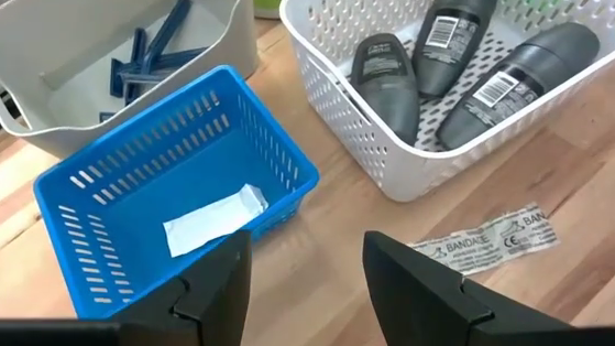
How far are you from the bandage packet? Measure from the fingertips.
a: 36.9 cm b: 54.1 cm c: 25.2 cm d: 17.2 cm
d: 17.2 cm
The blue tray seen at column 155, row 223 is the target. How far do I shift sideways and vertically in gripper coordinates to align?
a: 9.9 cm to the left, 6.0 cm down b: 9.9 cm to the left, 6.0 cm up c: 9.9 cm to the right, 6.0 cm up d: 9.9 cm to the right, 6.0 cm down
a: 9.9 cm to the left, 6.0 cm down
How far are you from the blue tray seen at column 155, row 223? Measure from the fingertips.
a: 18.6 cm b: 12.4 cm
a: 18.6 cm
